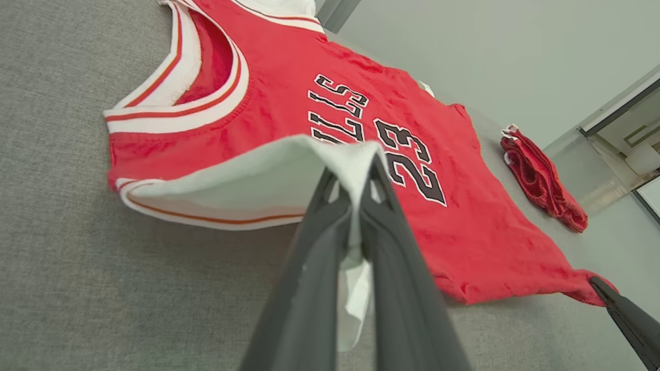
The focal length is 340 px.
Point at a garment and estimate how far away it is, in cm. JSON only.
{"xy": [254, 84], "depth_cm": 27.9}
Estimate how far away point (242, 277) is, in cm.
18.9
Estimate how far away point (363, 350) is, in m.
0.21
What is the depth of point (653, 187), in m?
3.12
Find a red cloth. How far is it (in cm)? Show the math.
Location: (533, 167)
Edges: (507, 129), (572, 229)
Span in pixels = sqrt((572 - 507)^2 + (229 - 129)^2) = 119 px
Actual span: about 19.4 cm
Depth = focal length * actual span / span in pixels = 340 * 19.4 / 119 = 55.4 cm
